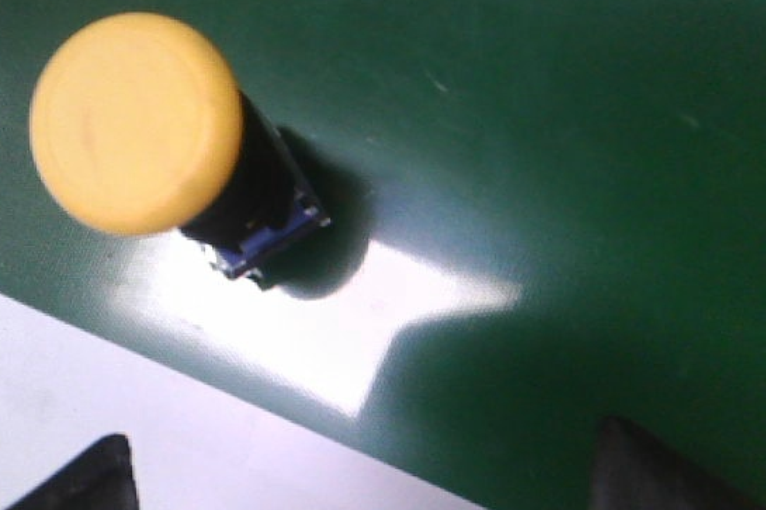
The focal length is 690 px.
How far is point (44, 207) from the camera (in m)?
0.197
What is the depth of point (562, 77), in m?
0.178
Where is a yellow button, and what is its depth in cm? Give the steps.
Position in the image: (134, 107)
Edges: (136, 13), (136, 233)
Size in the image = 233 − 13 = 220 px
Real size ≈ 3.4 cm
Distance = focal length × real size / size in the image = 690 × 3.4 / 220 = 10.7 cm
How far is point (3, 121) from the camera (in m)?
0.200
